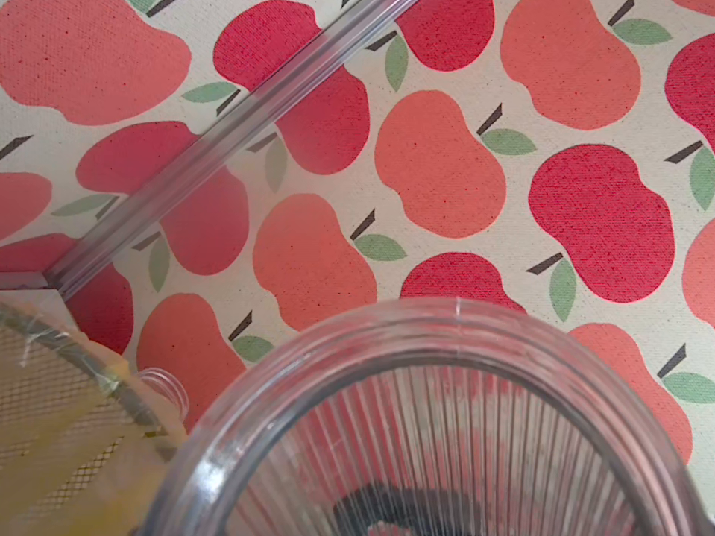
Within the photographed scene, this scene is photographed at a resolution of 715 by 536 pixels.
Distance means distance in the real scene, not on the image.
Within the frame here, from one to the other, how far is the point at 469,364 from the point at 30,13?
0.477 meters

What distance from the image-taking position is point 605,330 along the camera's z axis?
1.840ft

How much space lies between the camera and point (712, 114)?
1.722ft

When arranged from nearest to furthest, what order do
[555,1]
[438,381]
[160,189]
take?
[438,381], [555,1], [160,189]

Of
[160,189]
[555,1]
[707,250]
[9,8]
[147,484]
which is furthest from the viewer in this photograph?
[160,189]

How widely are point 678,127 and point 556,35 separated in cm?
18.2

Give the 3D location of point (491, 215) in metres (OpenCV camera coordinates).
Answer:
(0.168, -0.061, 0.600)

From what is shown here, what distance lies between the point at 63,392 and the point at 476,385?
242 mm

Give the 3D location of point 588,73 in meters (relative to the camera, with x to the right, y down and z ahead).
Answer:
(0.286, -0.225, 0.568)

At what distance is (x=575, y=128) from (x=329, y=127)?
1.035ft

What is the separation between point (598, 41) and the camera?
56.4 cm

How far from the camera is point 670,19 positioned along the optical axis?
1.769 feet

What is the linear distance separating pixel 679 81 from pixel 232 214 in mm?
586

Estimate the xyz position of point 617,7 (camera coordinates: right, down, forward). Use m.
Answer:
(0.323, -0.303, 0.558)

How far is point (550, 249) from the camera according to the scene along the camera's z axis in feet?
1.899

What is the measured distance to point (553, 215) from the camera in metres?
0.578

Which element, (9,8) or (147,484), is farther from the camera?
(9,8)

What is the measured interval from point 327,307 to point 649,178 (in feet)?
1.387

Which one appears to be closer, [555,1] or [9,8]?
[9,8]

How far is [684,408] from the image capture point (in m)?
0.537

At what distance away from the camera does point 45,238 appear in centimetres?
66.4

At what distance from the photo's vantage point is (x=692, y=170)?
531mm

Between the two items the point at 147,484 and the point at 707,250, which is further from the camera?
the point at 707,250
